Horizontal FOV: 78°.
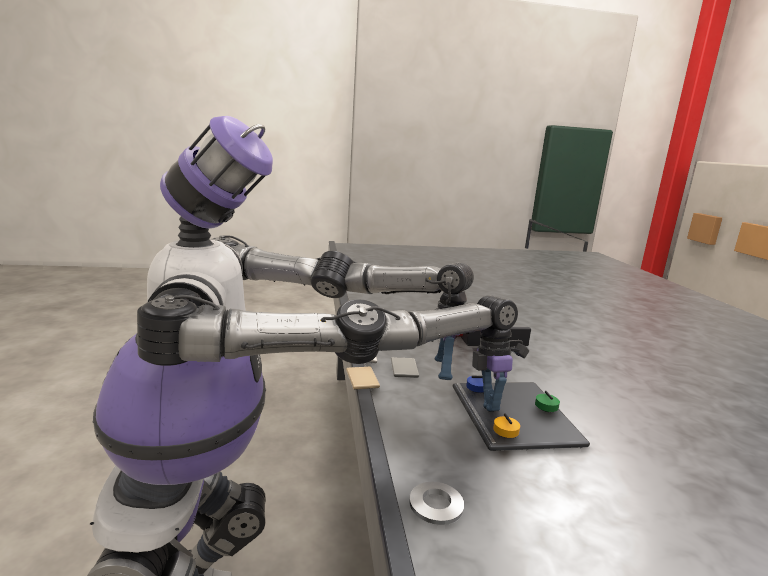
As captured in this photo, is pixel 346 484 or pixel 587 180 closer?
pixel 346 484

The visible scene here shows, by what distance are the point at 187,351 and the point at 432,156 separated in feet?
14.459

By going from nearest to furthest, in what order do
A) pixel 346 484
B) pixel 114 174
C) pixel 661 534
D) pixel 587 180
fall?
pixel 661 534 < pixel 346 484 < pixel 114 174 < pixel 587 180

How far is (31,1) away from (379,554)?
5422mm

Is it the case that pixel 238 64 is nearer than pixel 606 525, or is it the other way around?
pixel 606 525

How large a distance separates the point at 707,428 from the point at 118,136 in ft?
16.715

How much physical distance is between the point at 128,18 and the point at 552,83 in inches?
159.60

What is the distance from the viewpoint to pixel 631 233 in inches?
223.51

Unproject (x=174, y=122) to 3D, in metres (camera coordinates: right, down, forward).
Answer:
(-2.020, -1.596, 4.596)

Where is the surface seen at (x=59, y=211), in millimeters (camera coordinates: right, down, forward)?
(-3187, -751, 4681)

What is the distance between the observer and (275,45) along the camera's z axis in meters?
4.527

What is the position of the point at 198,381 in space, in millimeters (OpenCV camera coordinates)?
(-371, 187, 954)

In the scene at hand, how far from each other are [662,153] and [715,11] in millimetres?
1414

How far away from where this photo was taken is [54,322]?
3.482 metres

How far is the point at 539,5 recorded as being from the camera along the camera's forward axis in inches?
180.34

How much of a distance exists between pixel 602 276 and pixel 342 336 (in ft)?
6.359

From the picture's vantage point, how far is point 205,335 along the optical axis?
77.6 centimetres

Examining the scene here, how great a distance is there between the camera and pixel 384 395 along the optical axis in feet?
3.689

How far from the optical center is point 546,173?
496.8cm

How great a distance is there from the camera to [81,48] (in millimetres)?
4304

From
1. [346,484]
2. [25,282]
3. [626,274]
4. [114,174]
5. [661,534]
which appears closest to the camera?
[661,534]

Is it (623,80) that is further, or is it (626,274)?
(623,80)

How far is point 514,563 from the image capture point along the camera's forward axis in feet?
2.268
